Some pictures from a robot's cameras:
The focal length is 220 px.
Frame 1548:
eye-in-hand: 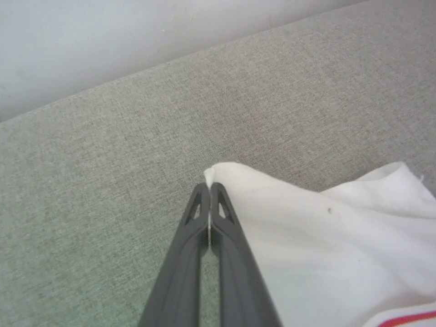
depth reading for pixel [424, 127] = 16.1 cm.
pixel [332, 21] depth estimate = 19.9 cm.
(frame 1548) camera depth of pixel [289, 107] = 15.9 cm.
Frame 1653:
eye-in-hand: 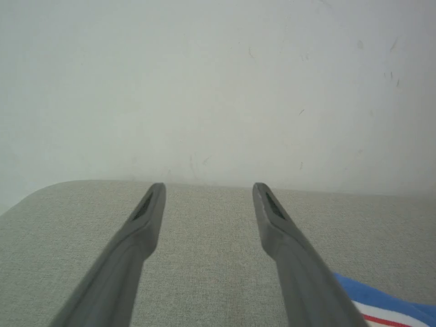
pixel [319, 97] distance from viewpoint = 45.7 cm.
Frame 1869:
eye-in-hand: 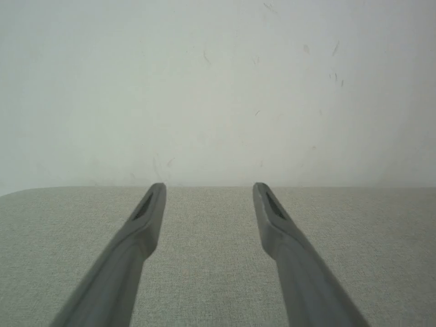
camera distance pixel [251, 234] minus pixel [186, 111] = -18.7 cm.
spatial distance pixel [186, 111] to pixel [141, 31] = 17.4 cm.
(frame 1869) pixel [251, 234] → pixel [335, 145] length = 37.5 cm.
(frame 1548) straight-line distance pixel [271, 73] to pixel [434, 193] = 13.8 cm.
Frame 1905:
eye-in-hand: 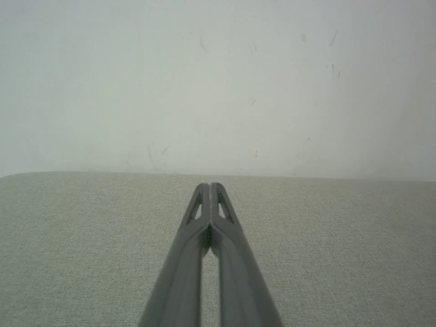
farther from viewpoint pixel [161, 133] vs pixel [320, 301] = Pixel [161, 133].
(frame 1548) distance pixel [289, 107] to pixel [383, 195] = 8.2 cm.
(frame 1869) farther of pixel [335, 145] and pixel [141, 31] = Pixel [335, 145].
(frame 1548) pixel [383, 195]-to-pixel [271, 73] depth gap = 3.2 cm.
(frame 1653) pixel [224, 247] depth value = 27.9 cm.
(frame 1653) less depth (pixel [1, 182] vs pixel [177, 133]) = Pixel [177, 133].
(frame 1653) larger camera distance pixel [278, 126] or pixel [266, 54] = Pixel [278, 126].
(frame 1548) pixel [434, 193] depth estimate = 14.4 cm.
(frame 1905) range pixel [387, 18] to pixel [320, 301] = 53.8 cm.
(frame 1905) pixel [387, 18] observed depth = 43.1 cm.
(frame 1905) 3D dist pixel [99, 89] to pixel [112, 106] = 4.3 cm.
